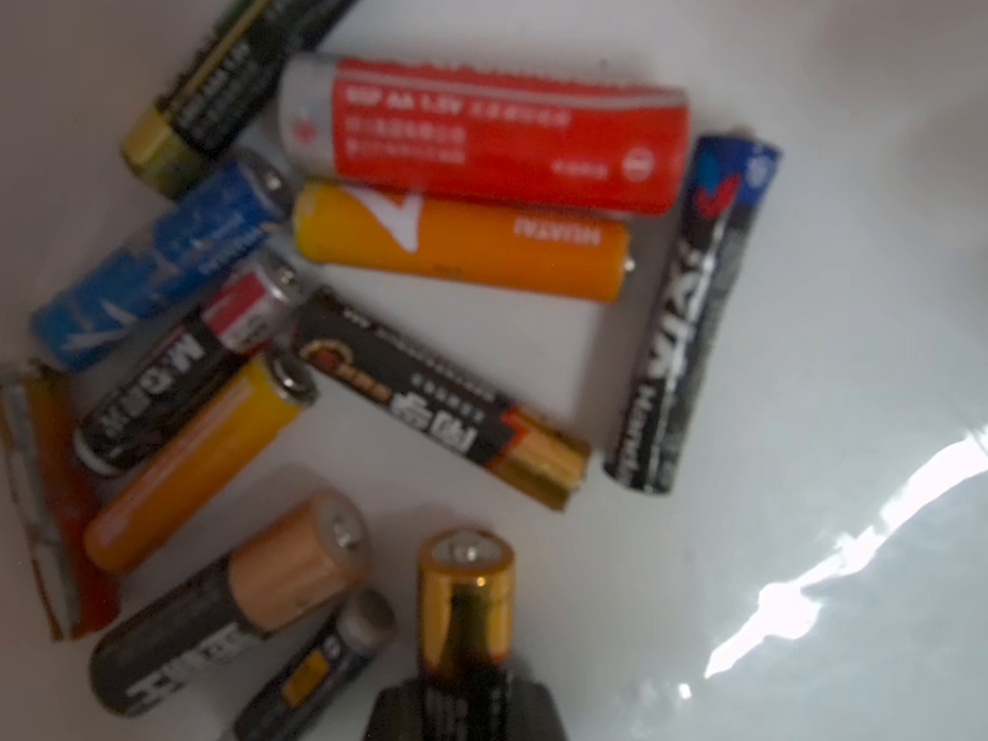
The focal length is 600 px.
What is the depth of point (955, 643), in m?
0.09
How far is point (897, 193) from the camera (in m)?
0.07
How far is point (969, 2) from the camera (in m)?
0.07
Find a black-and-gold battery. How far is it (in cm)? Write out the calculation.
Location: (464, 557)
Edge pixels: (421, 706), (506, 706)
Apparent size = 506 - 421 = 85 px
Real size ~ 1.2 cm
Depth = focal length * real size / apparent size = 600 * 1.2 / 85 = 8.5 cm
